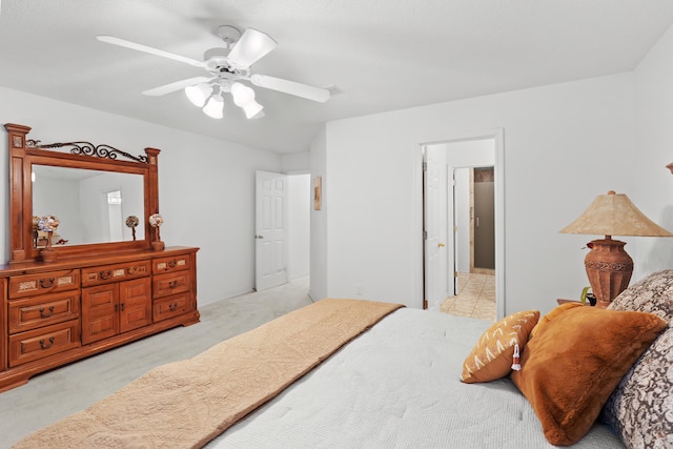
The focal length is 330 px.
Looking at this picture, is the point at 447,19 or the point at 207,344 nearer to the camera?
the point at 447,19

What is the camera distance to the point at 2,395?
234 cm

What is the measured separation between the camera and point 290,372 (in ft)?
4.36

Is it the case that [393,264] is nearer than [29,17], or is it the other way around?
[29,17]

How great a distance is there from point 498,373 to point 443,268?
3.54 metres

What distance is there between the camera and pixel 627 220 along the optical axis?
1828mm

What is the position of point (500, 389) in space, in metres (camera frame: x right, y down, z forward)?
(0.60, 0.61, 1.22)

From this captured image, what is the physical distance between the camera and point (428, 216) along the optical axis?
364 cm

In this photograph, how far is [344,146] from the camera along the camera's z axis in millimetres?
3869

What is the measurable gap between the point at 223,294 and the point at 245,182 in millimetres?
1749

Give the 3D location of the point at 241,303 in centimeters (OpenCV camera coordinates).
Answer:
(-133, 110, 467)

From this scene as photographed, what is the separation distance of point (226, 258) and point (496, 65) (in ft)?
13.5

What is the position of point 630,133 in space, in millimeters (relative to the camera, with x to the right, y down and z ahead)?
(2359, -734, 2678)

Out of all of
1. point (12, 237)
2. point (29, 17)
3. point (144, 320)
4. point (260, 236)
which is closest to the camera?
point (29, 17)

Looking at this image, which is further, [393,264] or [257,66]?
[393,264]

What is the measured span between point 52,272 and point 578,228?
12.6 ft

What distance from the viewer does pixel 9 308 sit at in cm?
249

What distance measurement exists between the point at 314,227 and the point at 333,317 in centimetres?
271

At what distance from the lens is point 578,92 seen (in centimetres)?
280

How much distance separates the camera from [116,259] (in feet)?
10.2

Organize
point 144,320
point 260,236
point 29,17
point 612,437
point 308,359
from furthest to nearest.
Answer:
point 260,236
point 144,320
point 29,17
point 308,359
point 612,437

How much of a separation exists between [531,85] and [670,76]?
0.99 meters

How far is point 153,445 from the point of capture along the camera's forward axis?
0.92 meters
